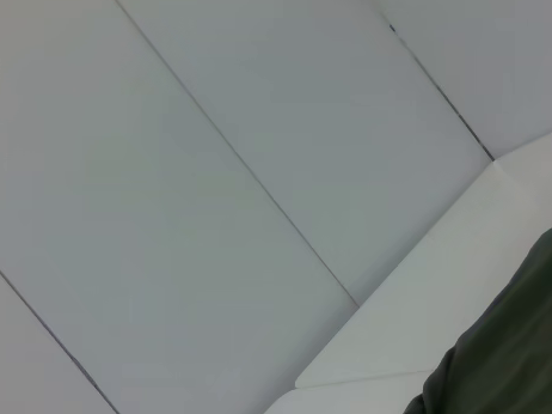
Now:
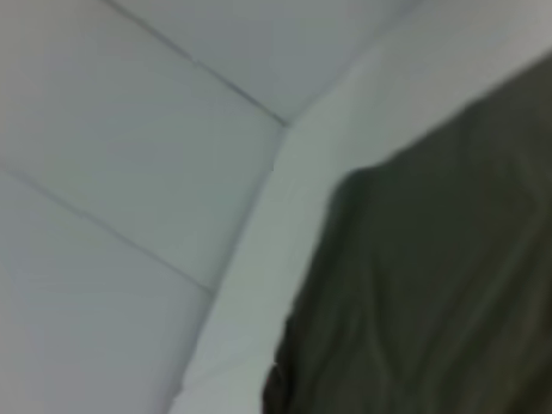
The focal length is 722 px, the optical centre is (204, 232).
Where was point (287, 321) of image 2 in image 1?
[450, 354]
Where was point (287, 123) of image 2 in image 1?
[494, 158]
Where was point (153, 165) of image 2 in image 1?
[339, 153]
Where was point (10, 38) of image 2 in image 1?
out of view
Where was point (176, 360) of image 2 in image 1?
[295, 358]
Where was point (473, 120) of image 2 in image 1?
out of view
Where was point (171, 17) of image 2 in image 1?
[411, 7]
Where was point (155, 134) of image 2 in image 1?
[352, 123]
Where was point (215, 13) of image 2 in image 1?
[462, 15]
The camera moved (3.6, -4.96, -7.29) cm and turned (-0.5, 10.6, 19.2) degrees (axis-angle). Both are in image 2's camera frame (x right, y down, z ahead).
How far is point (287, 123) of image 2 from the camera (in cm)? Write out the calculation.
Same point in image 1: (494, 158)
Lens distortion: small
Without the rotation = (494, 158) rotated by (0.5, -10.6, -19.2) degrees = (312, 90)
Shift in y = 90 - 123 = -33 px
Pixels from centre = 90 - 232 = -142 px
Depth = (focal length × move down - pixels from centre × move ahead) / shift = (722 × (-4.96) - (-142) × (-7.29)) / (-33) = (-3581.12 - 1035.18) / (-33) = -4616.3 / (-33) = 139.9 cm
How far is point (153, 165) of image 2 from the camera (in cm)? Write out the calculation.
Same point in image 1: (339, 153)
Lens distortion: small
Without the rotation = (339, 153) rotated by (0.5, -10.6, -19.2) degrees = (172, 130)
Shift in y = 130 - 165 = -35 px
Pixels from centre = 130 - 232 = -102 px
Depth = (focal length × move down - pixels from centre × move ahead) / shift = (722 × (-4.96) - (-102) × (-7.29)) / (-35) = (-3581.12 - 743.58) / (-35) = -4324.7 / (-35) = 123.6 cm
